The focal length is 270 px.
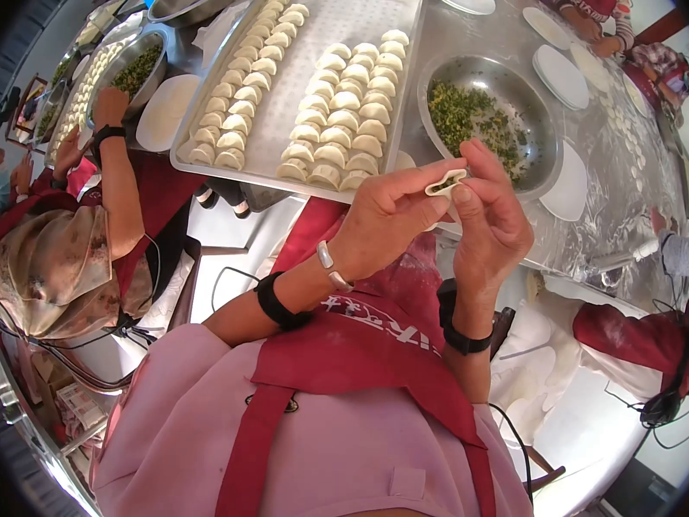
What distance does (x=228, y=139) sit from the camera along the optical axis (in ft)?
1.296

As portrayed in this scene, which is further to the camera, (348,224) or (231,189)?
(231,189)

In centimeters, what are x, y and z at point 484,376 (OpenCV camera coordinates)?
(16.8, 14.5, 26.6)

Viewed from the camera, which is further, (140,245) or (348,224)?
(140,245)

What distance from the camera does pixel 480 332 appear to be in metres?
0.242

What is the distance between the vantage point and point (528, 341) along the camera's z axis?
546mm

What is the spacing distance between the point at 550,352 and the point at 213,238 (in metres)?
1.281

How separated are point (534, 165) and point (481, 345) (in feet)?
1.202

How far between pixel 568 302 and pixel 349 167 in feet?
3.468

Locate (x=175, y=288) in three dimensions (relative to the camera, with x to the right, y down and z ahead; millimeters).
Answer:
(-436, 82, 580)

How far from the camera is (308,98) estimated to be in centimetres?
39.0

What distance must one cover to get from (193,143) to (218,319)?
1.114 ft

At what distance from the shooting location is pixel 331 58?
0.384 meters

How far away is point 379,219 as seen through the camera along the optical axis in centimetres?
20.6

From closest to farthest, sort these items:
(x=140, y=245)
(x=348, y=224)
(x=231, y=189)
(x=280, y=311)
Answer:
(x=348, y=224) → (x=280, y=311) → (x=140, y=245) → (x=231, y=189)

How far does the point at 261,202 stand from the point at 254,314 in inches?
28.15

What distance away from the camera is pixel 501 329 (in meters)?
0.603

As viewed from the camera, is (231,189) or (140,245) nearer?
(140,245)

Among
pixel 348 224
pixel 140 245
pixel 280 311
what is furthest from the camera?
pixel 140 245

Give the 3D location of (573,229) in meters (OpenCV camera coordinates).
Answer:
(0.507, -0.057, 0.420)

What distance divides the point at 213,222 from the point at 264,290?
915 millimetres

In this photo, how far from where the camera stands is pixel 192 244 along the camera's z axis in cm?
60.7

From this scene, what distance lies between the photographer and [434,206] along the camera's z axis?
212 millimetres
